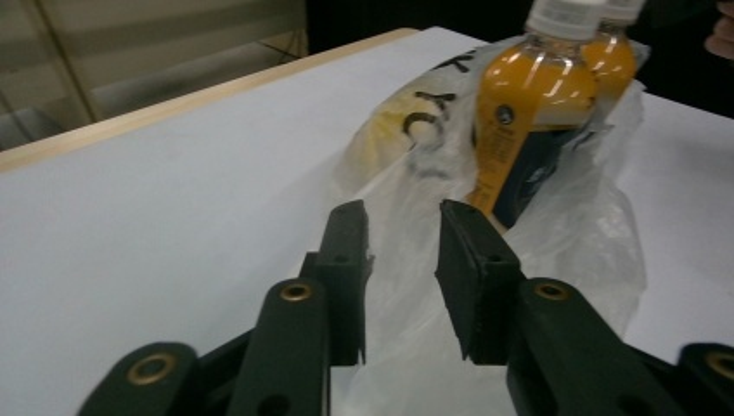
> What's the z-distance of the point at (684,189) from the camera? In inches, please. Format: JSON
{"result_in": 13.7}
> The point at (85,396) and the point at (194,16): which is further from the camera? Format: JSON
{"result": "point at (194,16)"}
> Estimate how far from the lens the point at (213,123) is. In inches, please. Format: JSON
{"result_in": 14.7}
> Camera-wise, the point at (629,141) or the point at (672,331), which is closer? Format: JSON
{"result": "point at (672,331)"}
